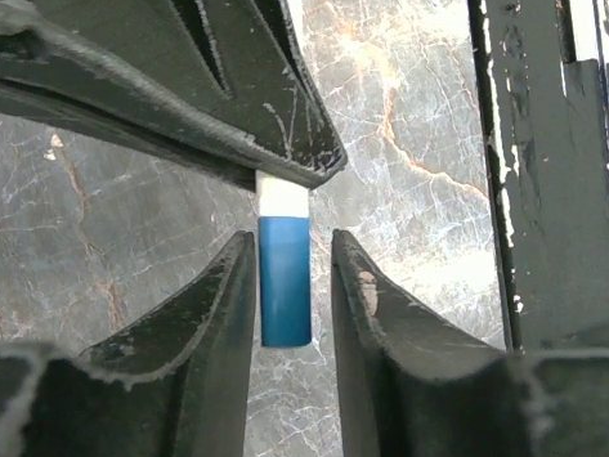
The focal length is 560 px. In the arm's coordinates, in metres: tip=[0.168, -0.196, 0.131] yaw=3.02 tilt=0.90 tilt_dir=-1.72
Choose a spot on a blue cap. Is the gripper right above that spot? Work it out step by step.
Blue cap: pixel (283, 281)
Spot straight below the gripper: (292, 243)
Error right in the picture: about -0.002 m
Error up in the picture: about -0.007 m
Picture right, in the arm's axes = (cos(yaw), sin(yaw)) = (cos(3.02), sin(3.02)) = (-0.993, 0.121)
Picture up, in the arm's axes = (-sin(yaw), cos(yaw)) = (-0.121, -0.993)
Move = error right * picture right + error up * picture up = -0.002 * (-0.993, 0.121) + (-0.007) * (-0.121, -0.993) = (0.003, 0.007) m
New position = tip + move = (0.168, -0.196) + (0.003, 0.007) = (0.171, -0.189) m
Length of the move = sqrt(0.003^2 + 0.007^2) = 0.008 m
Lined up (within 0.02 m)? 0.008 < 0.02, so yes
